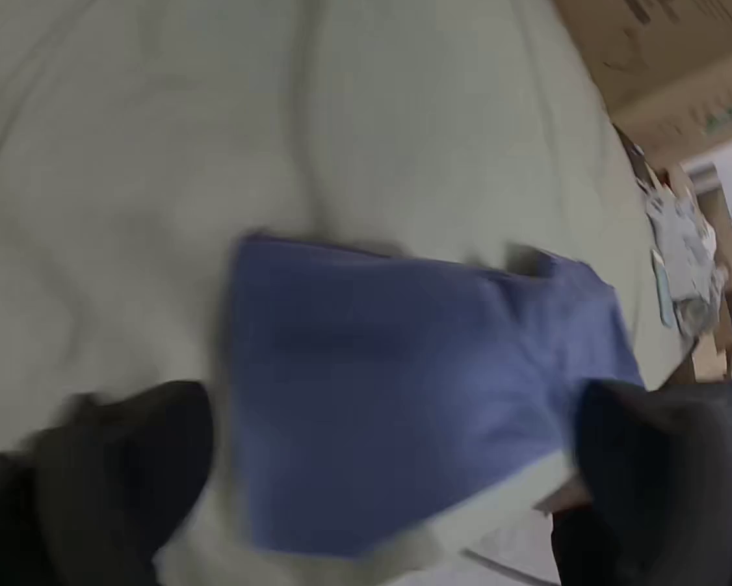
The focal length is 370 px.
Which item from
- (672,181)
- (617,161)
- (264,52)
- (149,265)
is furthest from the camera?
(672,181)

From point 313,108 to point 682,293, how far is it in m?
0.96

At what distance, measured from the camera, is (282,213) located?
7.24 inches

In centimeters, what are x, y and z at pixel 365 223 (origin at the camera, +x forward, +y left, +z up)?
(21.1, 0.1, 4.0)

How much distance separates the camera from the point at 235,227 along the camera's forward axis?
0.554 ft

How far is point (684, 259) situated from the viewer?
0.69m

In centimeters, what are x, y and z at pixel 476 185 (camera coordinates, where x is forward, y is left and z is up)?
(27.6, -8.8, 8.4)

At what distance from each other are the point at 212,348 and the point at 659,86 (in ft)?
3.34

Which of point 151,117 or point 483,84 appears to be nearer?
point 151,117

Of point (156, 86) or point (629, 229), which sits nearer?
point (156, 86)

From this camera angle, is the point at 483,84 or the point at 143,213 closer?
the point at 143,213

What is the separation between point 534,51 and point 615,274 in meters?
0.36

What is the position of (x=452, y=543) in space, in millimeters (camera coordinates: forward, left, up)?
(214, -53, -173)

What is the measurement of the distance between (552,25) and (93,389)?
3.069 feet

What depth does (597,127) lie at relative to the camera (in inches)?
22.39

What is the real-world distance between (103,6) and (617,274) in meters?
0.61

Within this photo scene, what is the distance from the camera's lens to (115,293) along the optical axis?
135mm

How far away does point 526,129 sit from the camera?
0.35 metres

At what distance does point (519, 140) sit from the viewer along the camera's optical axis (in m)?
0.33

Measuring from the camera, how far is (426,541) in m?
0.20

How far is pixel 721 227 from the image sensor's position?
120.0 centimetres

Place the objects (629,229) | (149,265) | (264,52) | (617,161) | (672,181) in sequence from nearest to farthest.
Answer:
(149,265)
(264,52)
(629,229)
(617,161)
(672,181)

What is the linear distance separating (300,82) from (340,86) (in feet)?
0.10
